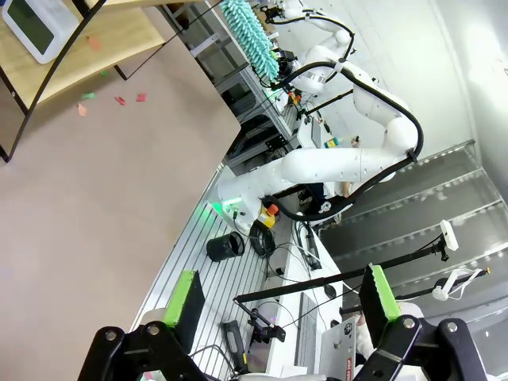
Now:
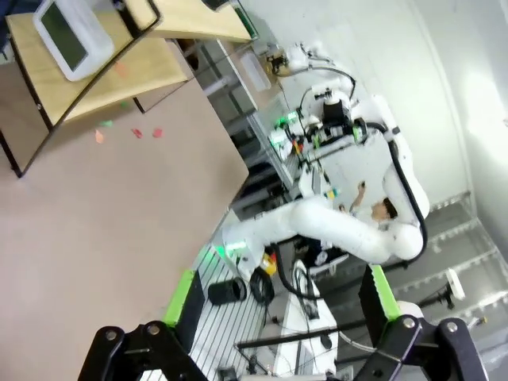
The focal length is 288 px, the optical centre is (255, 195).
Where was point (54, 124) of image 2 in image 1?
[28, 108]
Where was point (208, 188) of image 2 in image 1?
[198, 146]
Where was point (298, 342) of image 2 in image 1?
[301, 293]
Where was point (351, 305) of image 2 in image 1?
[357, 252]
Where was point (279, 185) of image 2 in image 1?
[277, 137]
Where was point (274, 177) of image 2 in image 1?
[272, 129]
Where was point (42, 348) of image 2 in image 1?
[43, 319]
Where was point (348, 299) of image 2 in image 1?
[355, 248]
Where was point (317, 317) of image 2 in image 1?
[319, 267]
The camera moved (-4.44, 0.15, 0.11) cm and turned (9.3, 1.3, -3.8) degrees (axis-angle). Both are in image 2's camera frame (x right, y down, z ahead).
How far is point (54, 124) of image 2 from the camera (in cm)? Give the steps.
In image 1: (28, 108)
Lens distortion: too large to triangulate
Estimated depth ≈ 29.0 cm
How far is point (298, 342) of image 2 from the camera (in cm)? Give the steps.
In image 1: (301, 293)
Lens distortion: too large to triangulate
Estimated depth ≈ 104.6 cm
